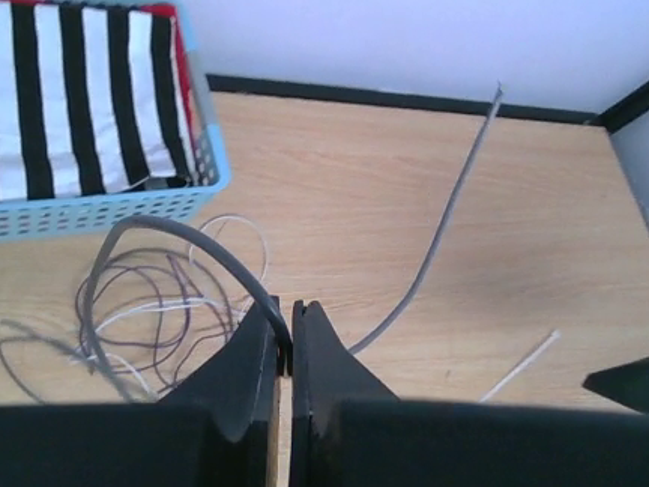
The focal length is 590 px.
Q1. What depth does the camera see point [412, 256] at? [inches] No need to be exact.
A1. 26 in

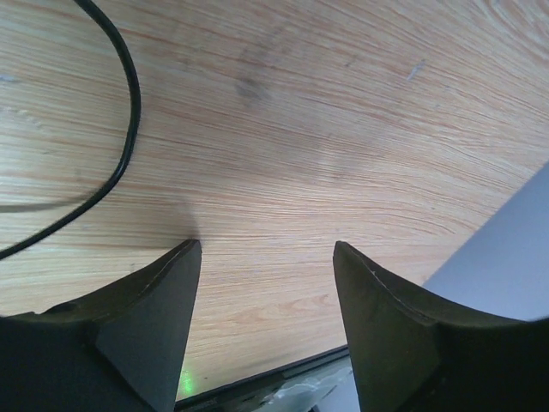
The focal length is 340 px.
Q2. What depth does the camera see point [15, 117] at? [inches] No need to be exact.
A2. 3 in

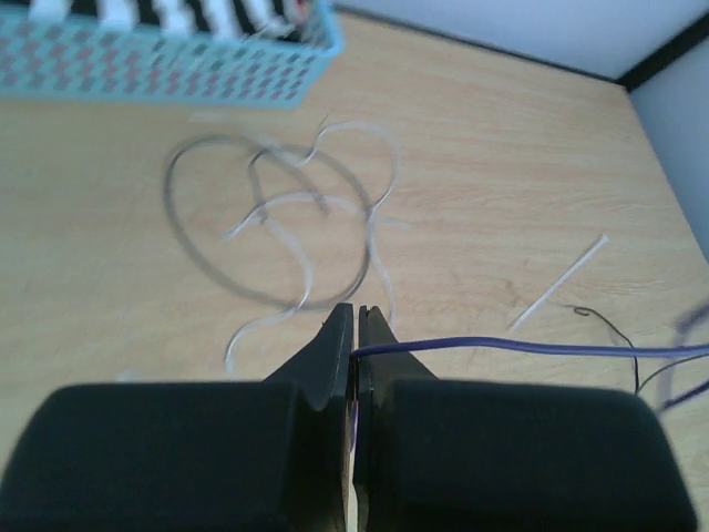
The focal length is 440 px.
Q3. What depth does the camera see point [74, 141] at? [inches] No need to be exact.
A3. 13 in

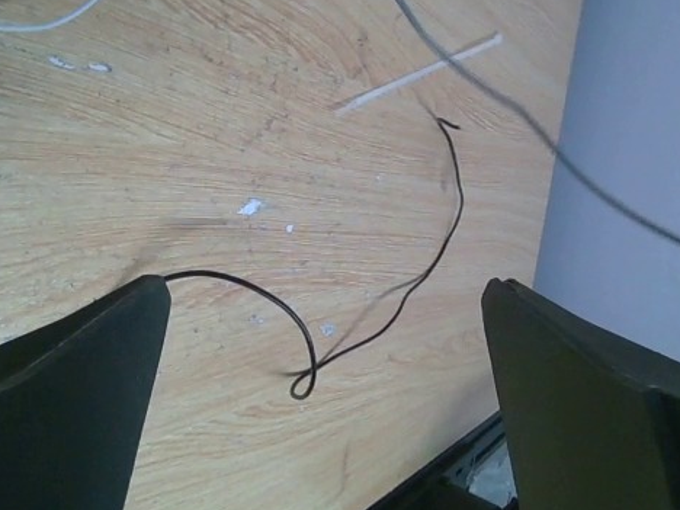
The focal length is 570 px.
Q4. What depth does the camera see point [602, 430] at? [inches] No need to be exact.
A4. 3 in

